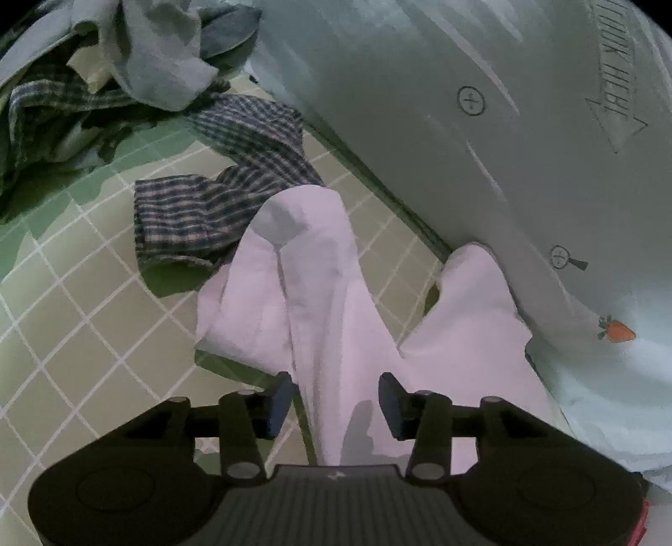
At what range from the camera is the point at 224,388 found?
0.191m

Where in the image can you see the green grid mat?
[84,294]

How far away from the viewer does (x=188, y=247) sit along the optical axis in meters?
0.189

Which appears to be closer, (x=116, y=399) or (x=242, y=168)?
(x=116, y=399)

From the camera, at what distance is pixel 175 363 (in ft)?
0.595

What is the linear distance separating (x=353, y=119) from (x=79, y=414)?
40.3cm

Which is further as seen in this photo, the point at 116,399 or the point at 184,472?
the point at 116,399

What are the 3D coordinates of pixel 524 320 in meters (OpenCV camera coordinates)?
(0.258, 0.022, 0.375)

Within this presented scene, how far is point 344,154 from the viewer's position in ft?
1.240

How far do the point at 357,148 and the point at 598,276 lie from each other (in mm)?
341

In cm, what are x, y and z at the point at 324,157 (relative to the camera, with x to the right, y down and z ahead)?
(-1.4, -17.7, 35.3)

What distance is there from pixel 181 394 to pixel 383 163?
34.0 centimetres

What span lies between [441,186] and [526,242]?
123mm

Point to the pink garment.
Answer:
(319, 294)

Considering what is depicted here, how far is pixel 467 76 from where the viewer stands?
224 millimetres

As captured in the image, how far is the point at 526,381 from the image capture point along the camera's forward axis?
0.345m

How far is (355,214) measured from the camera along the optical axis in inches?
13.14

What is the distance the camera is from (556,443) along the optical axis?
0.061 m

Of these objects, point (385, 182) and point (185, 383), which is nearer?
point (185, 383)
